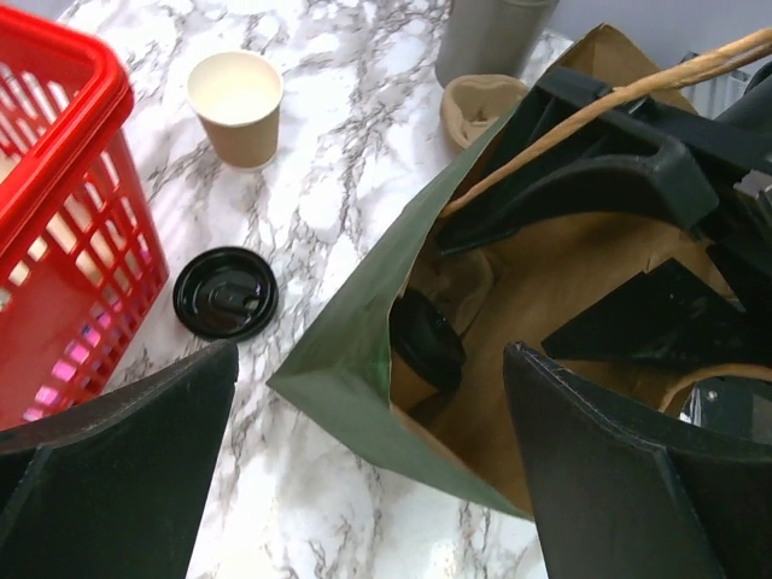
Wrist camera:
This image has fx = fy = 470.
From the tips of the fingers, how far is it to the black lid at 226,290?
31.9 centimeters

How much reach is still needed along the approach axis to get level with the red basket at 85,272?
12.1 centimeters

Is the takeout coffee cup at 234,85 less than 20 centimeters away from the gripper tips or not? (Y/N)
N

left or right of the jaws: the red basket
left

